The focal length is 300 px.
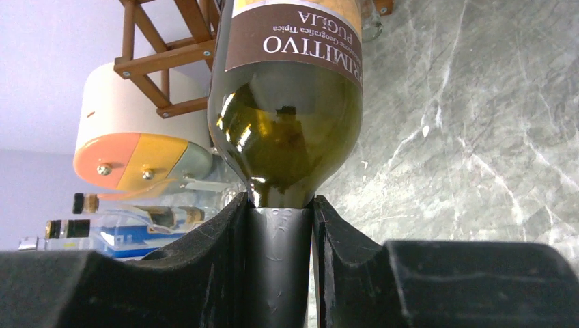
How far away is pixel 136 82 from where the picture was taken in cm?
38.6

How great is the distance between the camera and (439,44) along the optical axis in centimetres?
28.8

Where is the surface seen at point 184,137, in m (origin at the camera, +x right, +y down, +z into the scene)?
(-0.196, -0.044, 0.524)

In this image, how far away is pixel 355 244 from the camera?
0.264ft

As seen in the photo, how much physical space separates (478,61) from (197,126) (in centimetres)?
46.7

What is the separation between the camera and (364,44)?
363 mm

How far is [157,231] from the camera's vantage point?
521 mm

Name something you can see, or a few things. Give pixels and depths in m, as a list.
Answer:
- bottle [290,123]: 0.111 m

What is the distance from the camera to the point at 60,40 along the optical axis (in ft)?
1.815

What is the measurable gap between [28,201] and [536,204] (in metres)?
1.088

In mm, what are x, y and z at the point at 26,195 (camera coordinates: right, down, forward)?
(-741, 90, 808)

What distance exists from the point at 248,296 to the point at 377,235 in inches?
9.28

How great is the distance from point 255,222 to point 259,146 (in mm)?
30

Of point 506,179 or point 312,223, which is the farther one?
point 506,179

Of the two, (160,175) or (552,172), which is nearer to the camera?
(552,172)

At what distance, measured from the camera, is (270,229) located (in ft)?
0.373

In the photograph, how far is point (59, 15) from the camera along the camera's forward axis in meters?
0.510

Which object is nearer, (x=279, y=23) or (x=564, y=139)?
(x=279, y=23)
